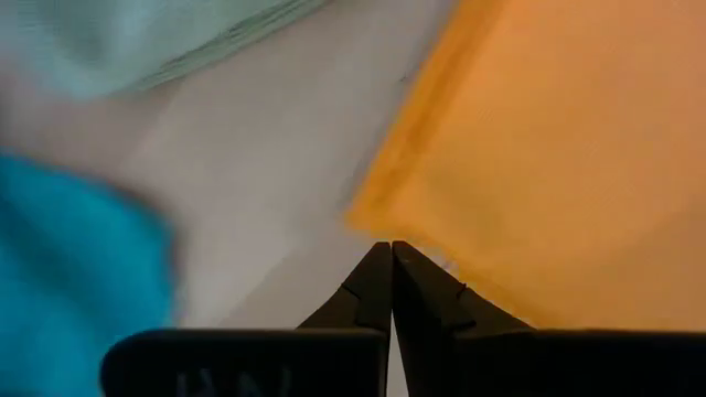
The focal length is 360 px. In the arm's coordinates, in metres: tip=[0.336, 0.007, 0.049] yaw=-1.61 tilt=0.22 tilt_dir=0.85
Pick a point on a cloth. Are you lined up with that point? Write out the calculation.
Cloth: at (86, 285)
Going straight down, the gripper lands at: (399, 219)
Gap right in the image ≈ -0.173 m
Gap up in the image ≈ -0.044 m
Image right, in the arm's axes = (cos(yaw), sin(yaw)) = (cos(-1.61), sin(-1.61)) = (-0.039, -0.999)
Image up, in the arm's axes = (-sin(yaw), cos(yaw)) = (0.999, -0.039)
Move = gap right · image right + gap up · image up = -0.173 · (-0.039, -0.999) + (-0.044) · (0.999, -0.039) = (-0.037, 0.175) m
New position = tip + move = (0.336, 0.007) + (-0.037, 0.175) = (0.299, 0.182) m
Length of the move = √((-0.037)² + 0.175²) = 0.179 m
Lined up (within 0.02 m)? 0.179 ≥ 0.02, so no
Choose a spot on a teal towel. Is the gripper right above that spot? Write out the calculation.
Teal towel: at (180, 36)
Going straight down, the gripper lands at: (399, 219)
Gap right in the image ≈ -0.101 m
Gap up in the image ≈ 0.083 m
Image right, in the arm's axes = (cos(yaw), sin(yaw)) = (cos(-1.61), sin(-1.61)) = (-0.039, -0.999)
Image up, in the arm's axes = (-sin(yaw), cos(yaw)) = (0.999, -0.039)
Move = gap right · image right + gap up · image up = -0.101 · (-0.039, -0.999) + 0.083 · (0.999, -0.039) = (0.087, 0.098) m
New position = tip + move = (0.336, 0.007) + (0.087, 0.098) = (0.423, 0.105) m
Length of the move = √(0.087² + 0.098²) = 0.131 m
Lined up (within 0.02 m)? 0.131 ≥ 0.02, so no
